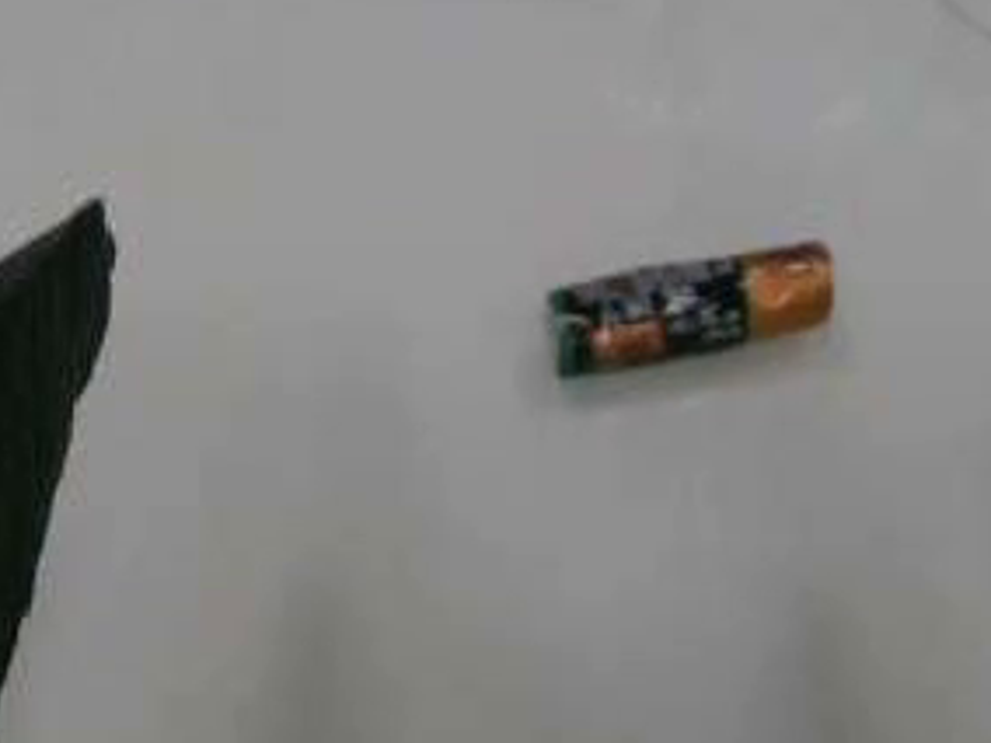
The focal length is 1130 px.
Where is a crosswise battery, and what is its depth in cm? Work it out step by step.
Position in the image: (692, 308)
Edge pixels: (552, 334), (830, 281)
Apparent size = √((830 − 552)² + (334 − 281)²) = 283 px
Actual size ≈ 4.4 cm
Depth = focal length × actual size ÷ apparent size = 1130 × 4.4 ÷ 283 = 17.6 cm
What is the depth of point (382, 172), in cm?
20.3
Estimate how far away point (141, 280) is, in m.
0.190
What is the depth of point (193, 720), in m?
0.146
